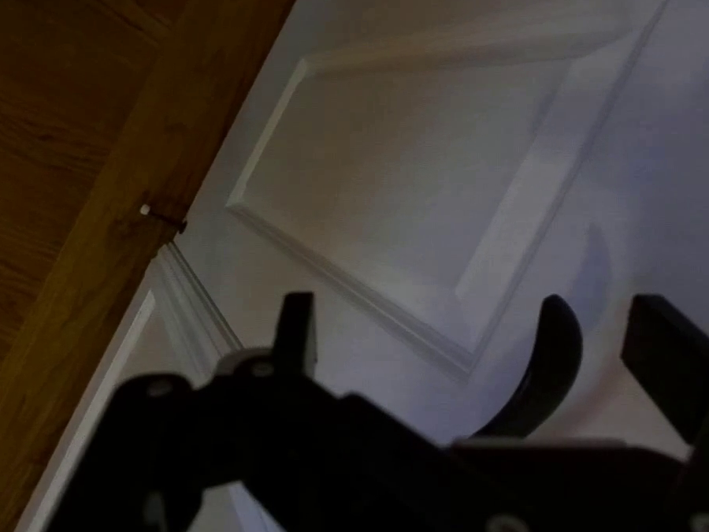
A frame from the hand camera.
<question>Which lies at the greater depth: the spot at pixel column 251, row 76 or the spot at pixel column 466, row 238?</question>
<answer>The spot at pixel column 251, row 76</answer>
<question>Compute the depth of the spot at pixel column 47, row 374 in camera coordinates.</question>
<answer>104.2 centimeters</answer>
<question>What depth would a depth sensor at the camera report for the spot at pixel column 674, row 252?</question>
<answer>25.7 centimeters</answer>
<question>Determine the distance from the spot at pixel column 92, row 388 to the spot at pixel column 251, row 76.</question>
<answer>63.0 centimeters</answer>
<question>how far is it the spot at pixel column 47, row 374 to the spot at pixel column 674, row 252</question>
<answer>106.5 centimeters</answer>
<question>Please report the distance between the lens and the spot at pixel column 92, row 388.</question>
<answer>104.3 centimeters</answer>
